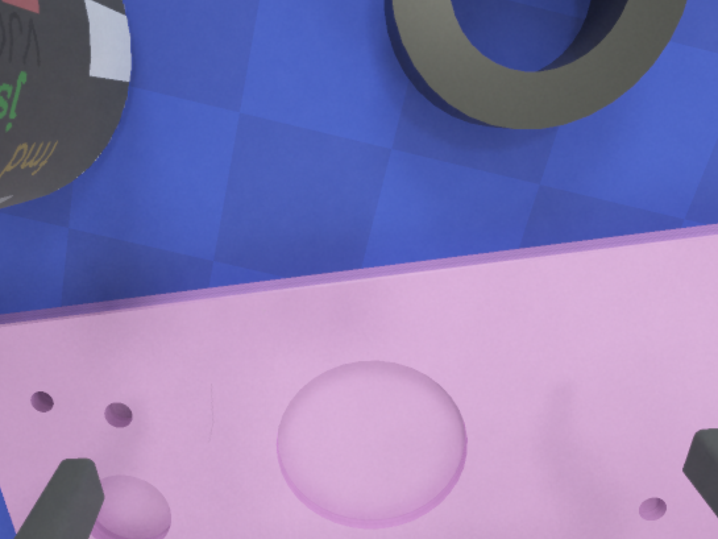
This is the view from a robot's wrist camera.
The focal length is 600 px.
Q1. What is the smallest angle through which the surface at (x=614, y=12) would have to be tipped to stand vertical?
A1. 1°

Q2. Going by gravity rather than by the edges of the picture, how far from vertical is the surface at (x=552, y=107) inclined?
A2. 90°

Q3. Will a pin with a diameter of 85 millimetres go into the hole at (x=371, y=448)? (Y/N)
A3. N

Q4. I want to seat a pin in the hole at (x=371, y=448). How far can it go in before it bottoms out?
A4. 4 millimetres

